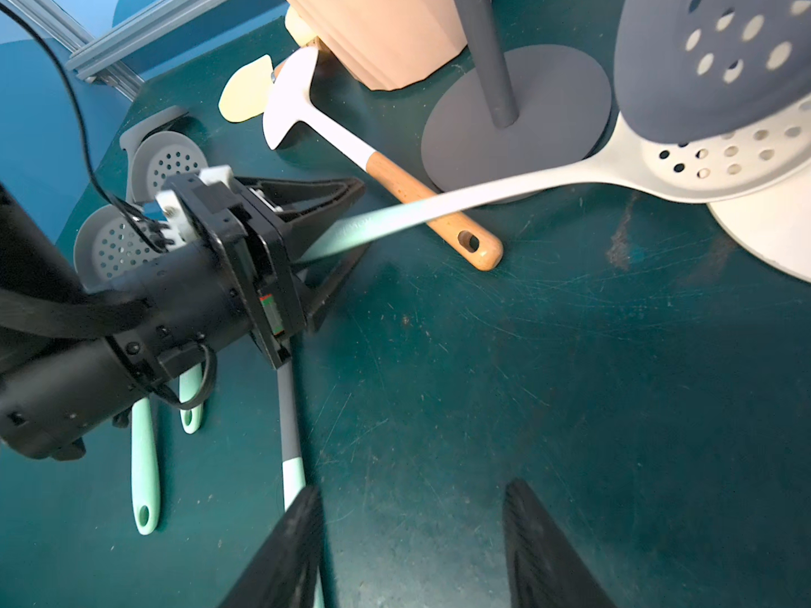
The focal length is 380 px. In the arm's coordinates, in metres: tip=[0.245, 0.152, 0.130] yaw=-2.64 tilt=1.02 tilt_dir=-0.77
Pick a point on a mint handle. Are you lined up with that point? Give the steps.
Mint handle: at (368, 227)
Spot straight below the gripper: (506, 510)
Offset right in the picture ≈ -0.055 m
Offset up in the picture ≈ 0.142 m
Picture right, in the arm's axes = (cos(yaw), sin(yaw)) = (cos(-2.64), sin(-2.64)) = (-0.877, -0.481)
Picture up, in the arm's axes = (-sin(yaw), cos(yaw)) = (0.481, -0.877)
Move = offset right × picture right + offset up × picture up = -0.055 × (-0.877, -0.481) + 0.142 × (0.481, -0.877) = (0.117, -0.098) m
Goal = tip + move = (0.245, 0.152) + (0.117, -0.098) = (0.362, 0.054) m
Distance to move = √(0.117² + (-0.098)²) = 0.153 m
Lined up (within 0.02 m)? 0.153 ≥ 0.02, so no
